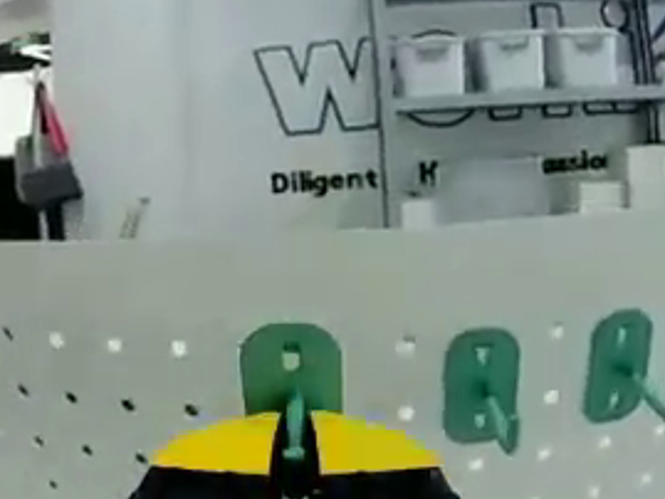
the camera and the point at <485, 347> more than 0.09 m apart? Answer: Yes
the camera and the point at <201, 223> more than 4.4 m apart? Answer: No
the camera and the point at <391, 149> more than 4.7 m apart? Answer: No
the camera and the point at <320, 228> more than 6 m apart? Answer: No
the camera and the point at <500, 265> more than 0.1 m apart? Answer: Yes
